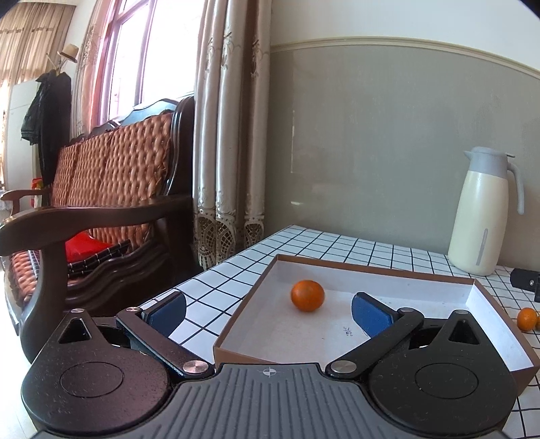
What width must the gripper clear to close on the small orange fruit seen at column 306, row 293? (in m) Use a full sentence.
The width of the small orange fruit seen at column 306, row 293 is 0.042 meters.
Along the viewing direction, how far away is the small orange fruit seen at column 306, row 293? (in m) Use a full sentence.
In this image, the depth of the small orange fruit seen at column 306, row 293 is roughly 0.293 meters.
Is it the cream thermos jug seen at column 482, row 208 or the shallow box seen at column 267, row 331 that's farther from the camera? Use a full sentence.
Looking at the cream thermos jug seen at column 482, row 208 and the shallow box seen at column 267, row 331, the one further back is the cream thermos jug.
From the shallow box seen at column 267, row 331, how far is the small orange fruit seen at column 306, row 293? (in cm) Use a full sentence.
The vector from the shallow box seen at column 267, row 331 to the small orange fruit seen at column 306, row 293 has a length of 6.5 centimeters.
